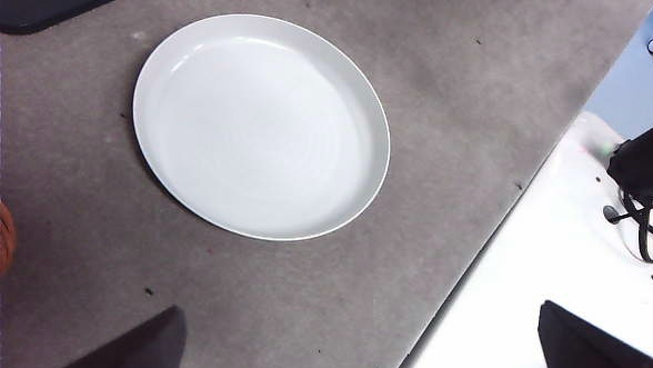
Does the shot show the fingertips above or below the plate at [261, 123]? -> Below.
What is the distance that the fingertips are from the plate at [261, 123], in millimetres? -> 285 millimetres.
